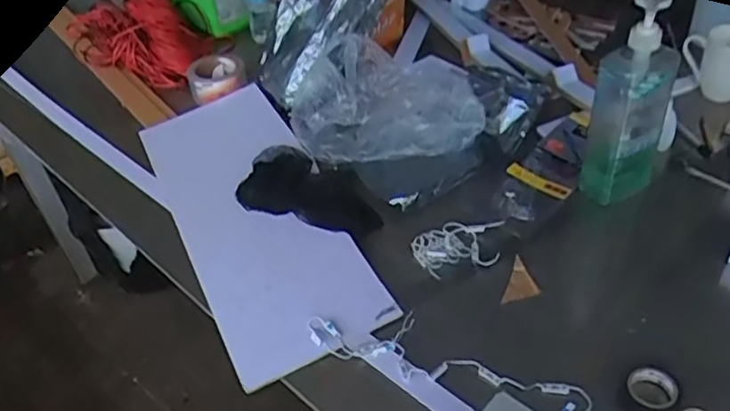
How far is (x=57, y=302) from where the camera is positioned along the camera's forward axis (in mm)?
1851

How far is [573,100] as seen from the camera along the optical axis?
1.065m

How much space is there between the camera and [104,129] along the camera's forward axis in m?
1.116

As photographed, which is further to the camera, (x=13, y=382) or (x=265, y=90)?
(x=13, y=382)

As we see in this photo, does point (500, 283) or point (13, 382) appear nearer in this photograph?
point (500, 283)

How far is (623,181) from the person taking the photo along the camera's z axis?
89.4cm

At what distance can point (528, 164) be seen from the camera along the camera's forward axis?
3.124 feet

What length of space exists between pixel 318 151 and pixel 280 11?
11.46 inches

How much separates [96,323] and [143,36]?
0.953 metres

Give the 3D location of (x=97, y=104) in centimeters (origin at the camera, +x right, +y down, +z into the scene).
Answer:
(-48.4, -18.3, 118.0)

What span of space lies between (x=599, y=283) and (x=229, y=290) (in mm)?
471

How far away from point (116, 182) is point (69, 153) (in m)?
0.124

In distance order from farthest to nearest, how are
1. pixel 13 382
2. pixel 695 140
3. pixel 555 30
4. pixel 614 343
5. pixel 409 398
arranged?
pixel 13 382, pixel 555 30, pixel 695 140, pixel 614 343, pixel 409 398

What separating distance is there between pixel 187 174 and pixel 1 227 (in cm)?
126.0

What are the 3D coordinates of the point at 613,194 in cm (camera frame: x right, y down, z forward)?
(33.5, -1.5, 88.0)

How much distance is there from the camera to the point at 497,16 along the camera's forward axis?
124.9 cm

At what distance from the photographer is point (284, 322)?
78.3 cm

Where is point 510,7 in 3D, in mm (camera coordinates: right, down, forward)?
(282, -384, 1264)

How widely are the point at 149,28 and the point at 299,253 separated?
62.0 centimetres

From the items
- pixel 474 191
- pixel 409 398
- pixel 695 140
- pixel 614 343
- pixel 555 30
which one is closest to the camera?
pixel 409 398

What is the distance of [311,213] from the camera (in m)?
0.880

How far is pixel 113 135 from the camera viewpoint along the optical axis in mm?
1102

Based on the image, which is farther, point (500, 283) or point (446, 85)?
point (446, 85)
